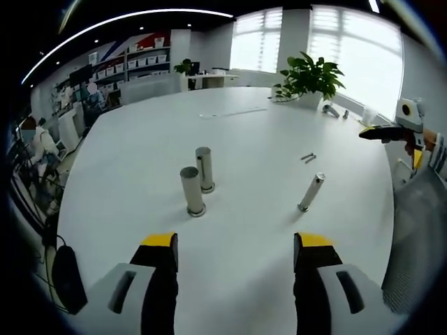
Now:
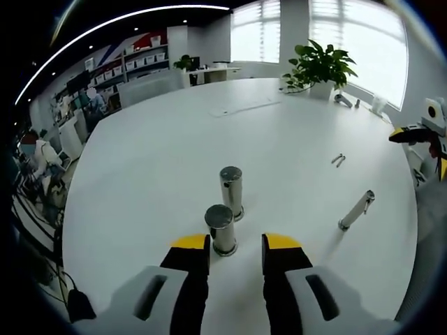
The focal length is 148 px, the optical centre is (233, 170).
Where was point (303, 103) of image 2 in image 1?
[290, 112]
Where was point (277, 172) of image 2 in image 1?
[248, 163]
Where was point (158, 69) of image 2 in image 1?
[158, 71]
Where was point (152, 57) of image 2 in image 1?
[154, 58]
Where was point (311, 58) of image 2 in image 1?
[302, 70]
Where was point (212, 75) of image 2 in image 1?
[210, 81]
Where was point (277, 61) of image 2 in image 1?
[274, 71]
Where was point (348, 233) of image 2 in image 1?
[307, 213]
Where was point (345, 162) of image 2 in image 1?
[314, 160]
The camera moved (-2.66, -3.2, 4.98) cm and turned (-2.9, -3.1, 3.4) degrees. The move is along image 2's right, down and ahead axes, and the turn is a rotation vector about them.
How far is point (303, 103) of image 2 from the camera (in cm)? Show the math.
Same point in image 1: (290, 112)
Lens distortion: too large to triangulate
Depth: about 52.8 cm
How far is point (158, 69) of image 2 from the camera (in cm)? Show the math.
Same point in image 1: (158, 71)
Lens distortion: too large to triangulate
Depth: about 329.6 cm
